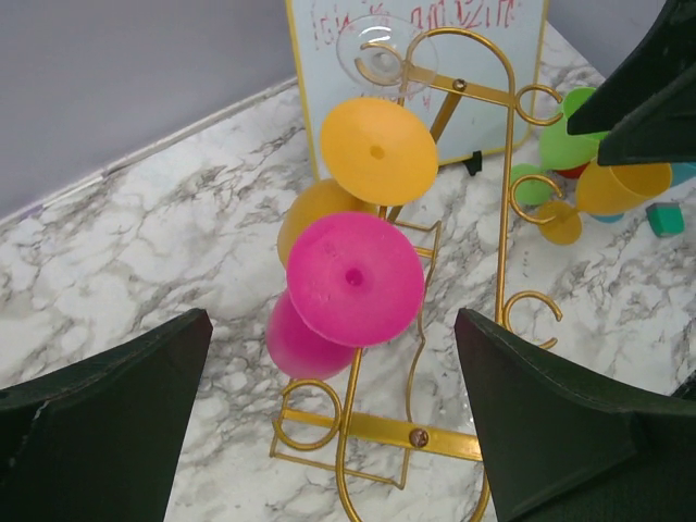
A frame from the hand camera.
The distance between the lens and point 186,296 is 0.557 meters.
Depth comparison of point 666,473 and point 22,348: the farther is point 22,348.
Between point 449,71 and point 596,473, the greater distance from the camera belongs to point 449,71.
